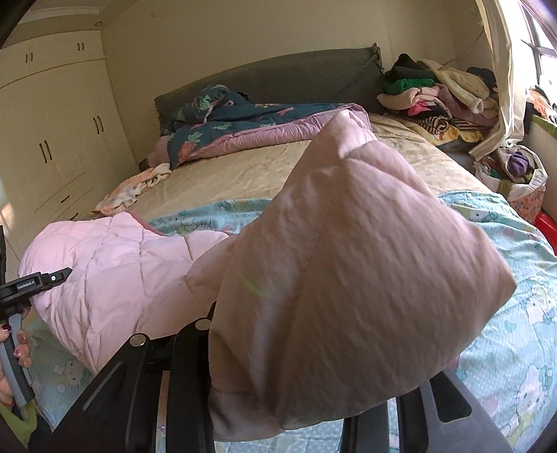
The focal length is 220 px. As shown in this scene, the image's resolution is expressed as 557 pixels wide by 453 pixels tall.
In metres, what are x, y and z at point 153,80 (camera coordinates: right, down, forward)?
(-1.352, -1.591, 1.742)

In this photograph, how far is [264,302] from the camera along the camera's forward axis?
2.27 inches

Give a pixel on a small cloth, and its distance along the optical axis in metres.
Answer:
(134, 188), 1.003 metres

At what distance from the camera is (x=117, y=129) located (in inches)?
79.20

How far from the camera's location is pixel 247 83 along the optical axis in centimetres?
160.5

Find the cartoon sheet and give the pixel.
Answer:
(513, 316)

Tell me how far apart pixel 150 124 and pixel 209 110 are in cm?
134.9

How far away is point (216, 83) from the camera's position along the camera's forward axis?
1.643m

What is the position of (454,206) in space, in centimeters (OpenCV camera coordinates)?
(38.9, -4.5, 37.4)

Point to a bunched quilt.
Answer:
(250,125)

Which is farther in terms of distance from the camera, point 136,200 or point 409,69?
point 409,69

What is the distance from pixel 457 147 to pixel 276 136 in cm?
119.1

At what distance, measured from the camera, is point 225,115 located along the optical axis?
128.6cm

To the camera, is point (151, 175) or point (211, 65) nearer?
point (151, 175)

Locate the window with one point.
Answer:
(542, 45)

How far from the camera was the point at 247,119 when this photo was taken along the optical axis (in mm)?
1252

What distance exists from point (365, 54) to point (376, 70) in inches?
7.51

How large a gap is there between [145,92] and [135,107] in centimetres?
23.3

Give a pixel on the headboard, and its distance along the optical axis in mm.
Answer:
[279, 78], 1553 mm

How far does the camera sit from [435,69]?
1.007m

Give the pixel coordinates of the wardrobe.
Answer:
(51, 135)

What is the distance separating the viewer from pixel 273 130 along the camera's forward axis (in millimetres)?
1094
